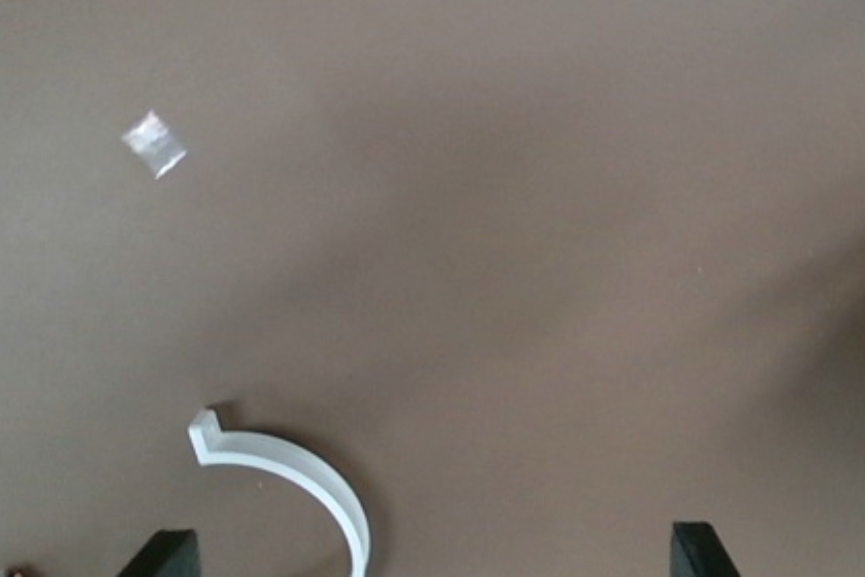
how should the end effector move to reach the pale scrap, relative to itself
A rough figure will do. left by 18 centimetres; up by 9 centimetres; forward by 29 centimetres
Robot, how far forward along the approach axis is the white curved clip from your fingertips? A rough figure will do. 32 centimetres
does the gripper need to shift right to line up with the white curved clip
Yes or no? no
